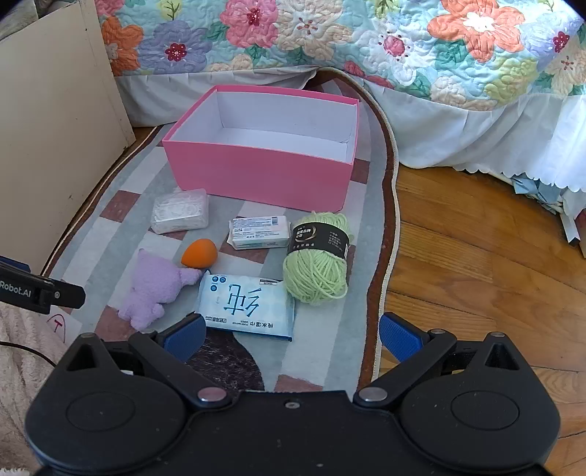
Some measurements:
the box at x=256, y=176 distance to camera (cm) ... 38
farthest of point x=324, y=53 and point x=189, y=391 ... point x=324, y=53
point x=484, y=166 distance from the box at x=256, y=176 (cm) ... 51
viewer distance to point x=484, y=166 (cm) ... 48
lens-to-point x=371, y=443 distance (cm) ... 4
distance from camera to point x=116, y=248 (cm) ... 38
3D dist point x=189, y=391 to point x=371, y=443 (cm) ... 4
